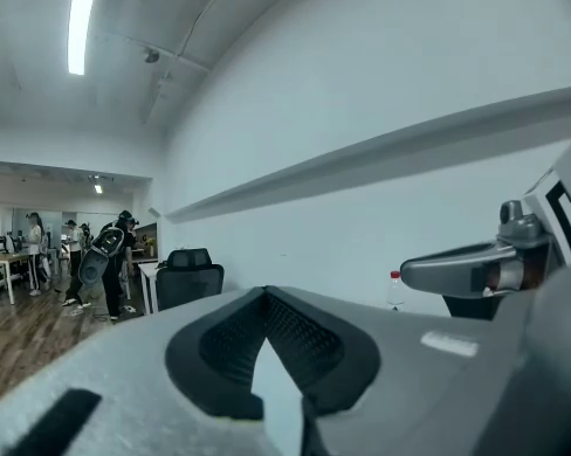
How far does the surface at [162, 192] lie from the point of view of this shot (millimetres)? Approx. 2455 millimetres
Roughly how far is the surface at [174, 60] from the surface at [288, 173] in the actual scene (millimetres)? Approx. 1893 millimetres
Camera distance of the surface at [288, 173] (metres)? Approx. 1.024 metres
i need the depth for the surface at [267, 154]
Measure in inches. Approx. 39.2 inches
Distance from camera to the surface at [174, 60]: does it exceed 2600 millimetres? Nope
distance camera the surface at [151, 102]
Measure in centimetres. Approx. 177.1 centimetres
